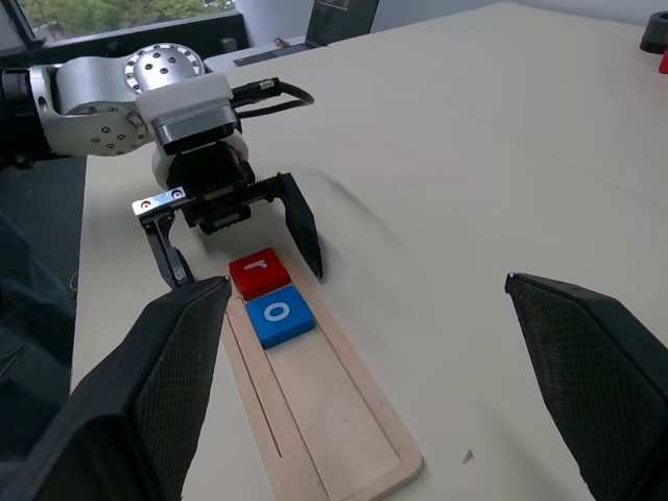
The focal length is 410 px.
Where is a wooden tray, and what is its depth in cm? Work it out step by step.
Position in the image: (335, 443)
Edge pixels: (250, 423), (357, 356)
Apparent size = √((357 − 250)² + (423 − 356)²) = 126 px
Real size ≈ 6.2 cm
Distance = focal length × real size ÷ apparent size = 410 × 6.2 ÷ 126 = 20.2 cm
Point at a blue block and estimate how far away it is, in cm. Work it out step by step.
Position in the image: (282, 315)
Edge pixels: (253, 327), (306, 304)
Apparent size = √((306 − 253)² + (327 − 304)²) = 58 px
Real size ≈ 3.2 cm
Distance = focal length × real size ÷ apparent size = 410 × 3.2 ÷ 58 = 22.6 cm
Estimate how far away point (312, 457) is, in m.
0.181
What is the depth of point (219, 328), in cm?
9.6
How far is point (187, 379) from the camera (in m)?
0.073
